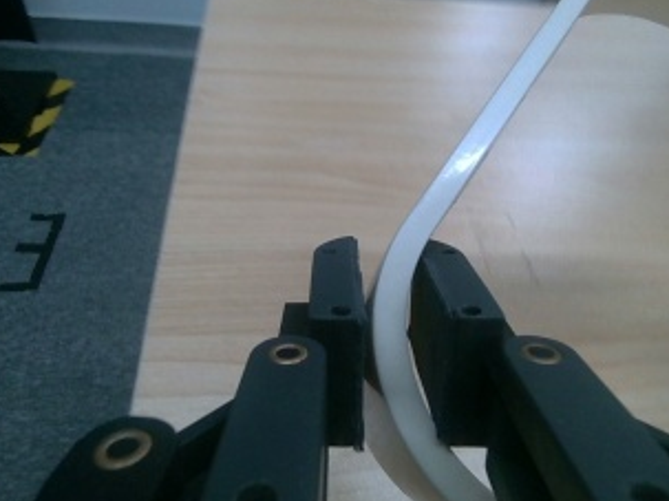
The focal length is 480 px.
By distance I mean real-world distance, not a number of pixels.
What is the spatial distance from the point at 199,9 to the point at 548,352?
1513 mm

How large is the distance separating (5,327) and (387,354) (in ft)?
3.236

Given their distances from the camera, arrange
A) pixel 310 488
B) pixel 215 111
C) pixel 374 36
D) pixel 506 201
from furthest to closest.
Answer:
pixel 374 36 > pixel 215 111 > pixel 506 201 > pixel 310 488

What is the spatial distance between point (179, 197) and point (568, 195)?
0.669 feet

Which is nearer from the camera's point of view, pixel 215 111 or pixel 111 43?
pixel 215 111

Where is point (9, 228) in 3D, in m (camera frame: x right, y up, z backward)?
(-0.679, 0.046, -0.996)

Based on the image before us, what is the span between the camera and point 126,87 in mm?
1333

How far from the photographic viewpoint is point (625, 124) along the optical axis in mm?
312

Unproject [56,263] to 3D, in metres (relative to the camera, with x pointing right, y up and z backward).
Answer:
(-0.555, -0.026, -0.951)

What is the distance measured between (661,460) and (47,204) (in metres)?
1.202

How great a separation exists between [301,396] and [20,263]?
1.075 metres

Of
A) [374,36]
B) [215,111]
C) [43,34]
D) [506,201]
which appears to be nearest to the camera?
[506,201]

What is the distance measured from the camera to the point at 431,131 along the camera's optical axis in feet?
0.937

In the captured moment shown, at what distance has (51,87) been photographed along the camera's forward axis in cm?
129.6

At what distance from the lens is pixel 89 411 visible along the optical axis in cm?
78.1

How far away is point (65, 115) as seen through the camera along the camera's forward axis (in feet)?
4.046

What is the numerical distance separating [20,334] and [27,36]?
732 mm

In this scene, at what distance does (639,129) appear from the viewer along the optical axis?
310 millimetres

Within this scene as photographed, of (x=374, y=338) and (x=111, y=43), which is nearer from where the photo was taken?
(x=374, y=338)

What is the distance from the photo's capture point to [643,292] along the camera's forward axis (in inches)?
8.73

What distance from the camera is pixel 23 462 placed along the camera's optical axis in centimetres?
72.5

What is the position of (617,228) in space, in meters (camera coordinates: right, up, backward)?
(0.147, 0.011, -0.247)

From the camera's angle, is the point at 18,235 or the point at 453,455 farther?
the point at 18,235
